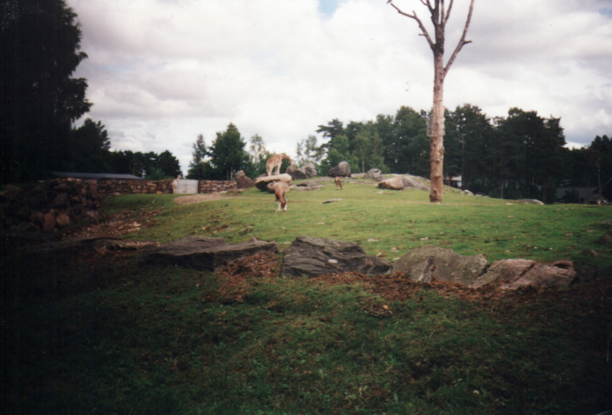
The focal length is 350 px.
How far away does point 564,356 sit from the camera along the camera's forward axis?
3807mm

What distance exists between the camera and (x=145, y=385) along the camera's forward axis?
13.1 ft

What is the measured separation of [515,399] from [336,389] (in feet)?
5.83

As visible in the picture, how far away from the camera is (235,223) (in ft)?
32.6

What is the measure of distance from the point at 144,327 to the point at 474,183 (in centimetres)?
4195

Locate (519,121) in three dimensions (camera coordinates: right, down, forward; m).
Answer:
(9.93, -4.00, 16.31)

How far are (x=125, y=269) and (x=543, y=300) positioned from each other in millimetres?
6716

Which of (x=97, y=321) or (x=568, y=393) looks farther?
(x=97, y=321)

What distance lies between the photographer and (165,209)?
35.7 ft

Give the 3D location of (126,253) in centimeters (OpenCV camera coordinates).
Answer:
(-368, 94, 720)

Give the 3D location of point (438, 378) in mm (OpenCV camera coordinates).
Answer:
(1440, 1851, 3803)

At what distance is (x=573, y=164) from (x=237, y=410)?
989 centimetres

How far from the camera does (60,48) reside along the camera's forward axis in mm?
7727

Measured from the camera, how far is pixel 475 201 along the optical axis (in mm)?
18688

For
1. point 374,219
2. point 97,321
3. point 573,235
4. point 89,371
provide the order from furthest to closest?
point 374,219
point 573,235
point 97,321
point 89,371

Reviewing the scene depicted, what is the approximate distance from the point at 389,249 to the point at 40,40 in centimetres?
883

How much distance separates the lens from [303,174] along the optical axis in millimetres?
44625

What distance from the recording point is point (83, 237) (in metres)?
7.95

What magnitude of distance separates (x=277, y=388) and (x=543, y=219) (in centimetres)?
807

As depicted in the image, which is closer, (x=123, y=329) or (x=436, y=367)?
(x=436, y=367)

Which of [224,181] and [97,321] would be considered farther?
[224,181]

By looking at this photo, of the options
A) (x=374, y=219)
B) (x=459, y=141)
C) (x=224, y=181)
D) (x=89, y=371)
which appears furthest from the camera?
(x=459, y=141)

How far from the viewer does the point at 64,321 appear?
511 centimetres
